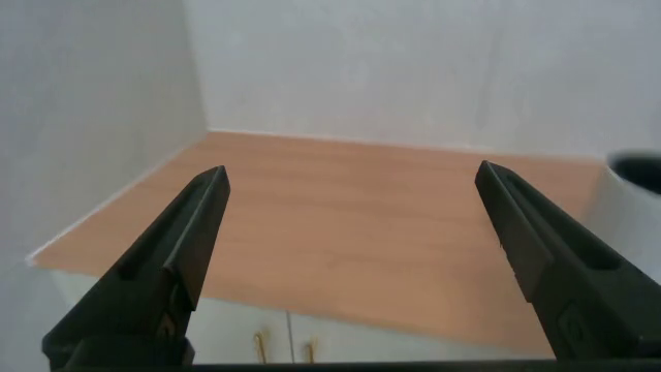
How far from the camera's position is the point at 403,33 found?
81.3 cm

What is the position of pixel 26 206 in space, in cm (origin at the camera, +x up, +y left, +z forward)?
(-2.8, 50.4, 55.4)

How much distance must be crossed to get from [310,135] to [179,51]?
410 mm

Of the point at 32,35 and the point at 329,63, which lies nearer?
the point at 32,35

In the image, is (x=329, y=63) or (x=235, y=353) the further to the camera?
(x=329, y=63)

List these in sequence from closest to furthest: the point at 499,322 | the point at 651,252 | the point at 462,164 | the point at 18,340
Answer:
the point at 651,252, the point at 499,322, the point at 18,340, the point at 462,164

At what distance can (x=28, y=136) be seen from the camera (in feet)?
1.791

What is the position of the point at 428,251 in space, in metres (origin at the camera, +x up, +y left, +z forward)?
(-0.106, -0.169, 0.575)

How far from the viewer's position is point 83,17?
0.610 meters

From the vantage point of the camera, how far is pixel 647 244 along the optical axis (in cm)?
36.0

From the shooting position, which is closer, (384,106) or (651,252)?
(651,252)

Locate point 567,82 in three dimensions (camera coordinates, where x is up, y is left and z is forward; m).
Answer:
(0.253, -0.563, 0.786)

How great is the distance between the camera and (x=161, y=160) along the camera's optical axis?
0.846m

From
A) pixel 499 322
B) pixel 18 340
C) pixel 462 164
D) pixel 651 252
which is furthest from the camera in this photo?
pixel 462 164

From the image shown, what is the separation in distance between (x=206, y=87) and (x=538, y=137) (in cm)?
92.7

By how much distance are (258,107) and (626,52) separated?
2.975ft

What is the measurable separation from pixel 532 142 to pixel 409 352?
68.0cm

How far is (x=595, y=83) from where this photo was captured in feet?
2.541

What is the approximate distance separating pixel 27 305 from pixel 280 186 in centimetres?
49.4

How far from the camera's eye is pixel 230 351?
1.923 feet

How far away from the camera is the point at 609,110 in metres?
0.795

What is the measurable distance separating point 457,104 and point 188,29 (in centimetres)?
72.9

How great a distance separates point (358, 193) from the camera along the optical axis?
0.740 m
